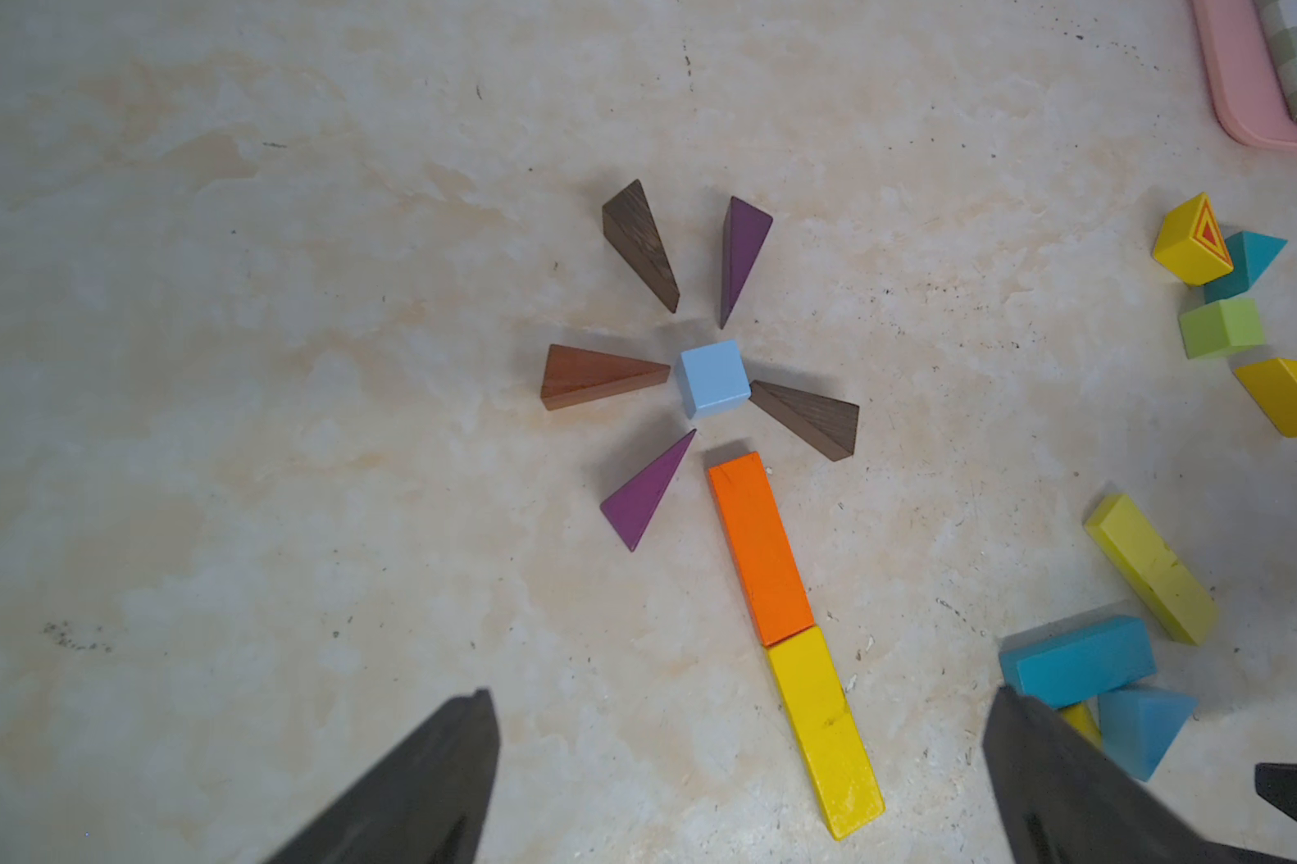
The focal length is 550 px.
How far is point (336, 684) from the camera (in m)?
0.244
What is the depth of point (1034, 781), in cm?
8.1
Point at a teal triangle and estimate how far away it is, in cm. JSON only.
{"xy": [1147, 715], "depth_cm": 29.3}
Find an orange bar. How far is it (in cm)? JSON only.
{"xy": [748, 510], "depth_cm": 28.3}
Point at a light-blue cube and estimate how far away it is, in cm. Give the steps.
Position in the image: (716, 387)
Endpoints: (680, 387), (744, 370)
Size in pixels = √((744 - 680)² + (387 - 370)²) = 66 px
True size ≈ 3.3 cm
Distance = focal length × true size / size in pixels = 550 × 3.3 / 66 = 27.5 cm
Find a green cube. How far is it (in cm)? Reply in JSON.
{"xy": [1224, 329], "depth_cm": 35.4}
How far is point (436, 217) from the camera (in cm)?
29.1
